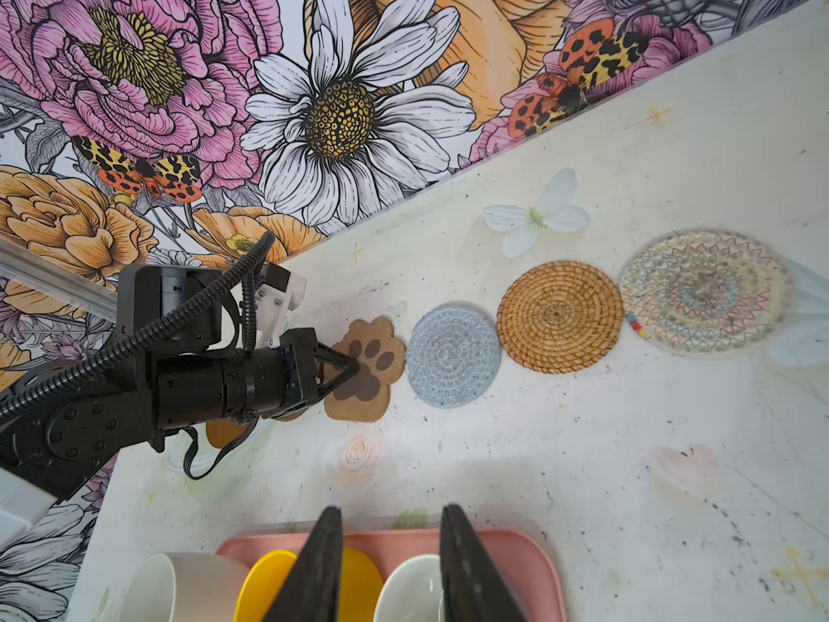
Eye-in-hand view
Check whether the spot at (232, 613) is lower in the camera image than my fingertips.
yes
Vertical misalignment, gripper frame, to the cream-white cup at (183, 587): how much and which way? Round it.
down: 24 cm
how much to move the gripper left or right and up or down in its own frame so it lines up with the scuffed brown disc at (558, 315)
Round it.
right: 16 cm, down: 6 cm
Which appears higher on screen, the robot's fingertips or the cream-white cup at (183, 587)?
the robot's fingertips
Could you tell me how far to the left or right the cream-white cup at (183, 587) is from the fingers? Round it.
left: 17 cm
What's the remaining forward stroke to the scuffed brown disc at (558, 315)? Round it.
24 cm
